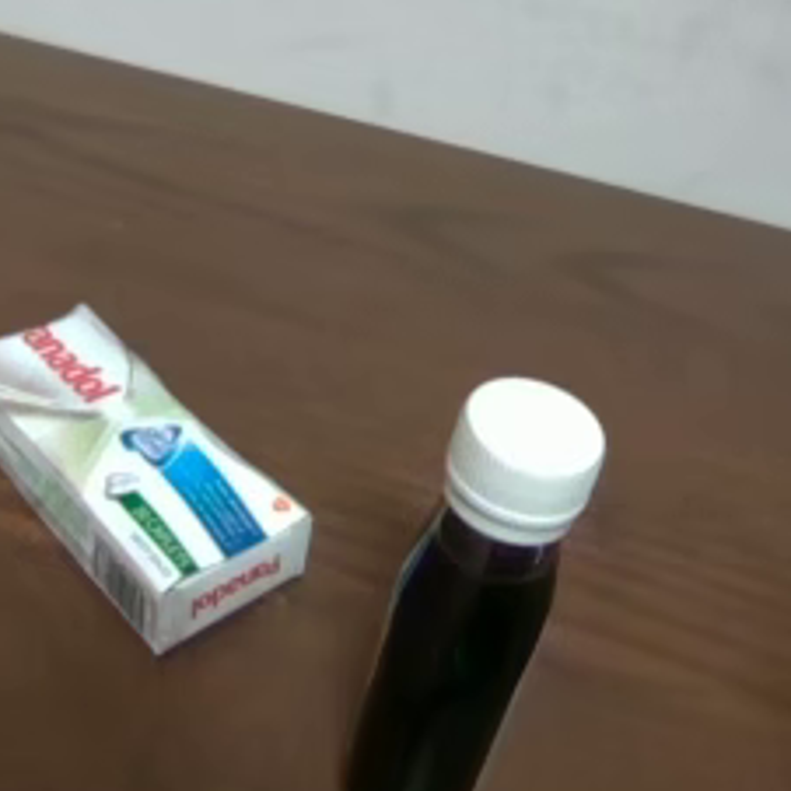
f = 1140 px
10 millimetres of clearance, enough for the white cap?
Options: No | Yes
No
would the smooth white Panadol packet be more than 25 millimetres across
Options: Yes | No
Yes
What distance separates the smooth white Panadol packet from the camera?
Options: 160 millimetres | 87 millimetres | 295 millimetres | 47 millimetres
295 millimetres
